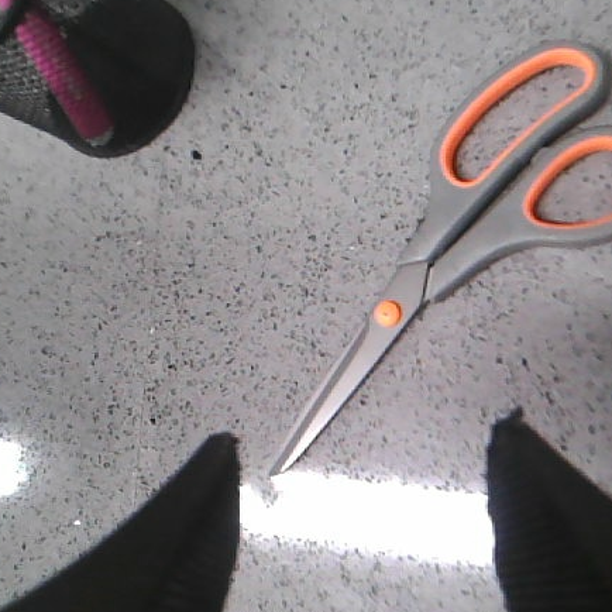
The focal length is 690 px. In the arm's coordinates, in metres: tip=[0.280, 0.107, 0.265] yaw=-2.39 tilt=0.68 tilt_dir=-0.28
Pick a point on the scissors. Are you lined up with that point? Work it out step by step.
Scissors: at (480, 220)
Spot straight below the gripper: (525, 454)
Gap right in the image ≈ -0.008 m
Gap up in the image ≈ 0.084 m
Image right, in the arm's axes = (cos(yaw), sin(yaw)) = (cos(-2.39), sin(-2.39)) = (-0.731, -0.683)
Image up, in the arm's axes = (-sin(yaw), cos(yaw)) = (0.683, -0.731)
Move = gap right × image right + gap up × image up = -0.008 × (-0.731, -0.683) + 0.084 × (0.683, -0.731) = (0.063, -0.056) m
New position = tip + move = (0.280, 0.107) + (0.063, -0.056) = (0.343, 0.051) m
Distance to move = √(0.063² + (-0.056)²) = 0.084 m
Lined up (within 0.02 m)? 0.084 ≥ 0.02, so no
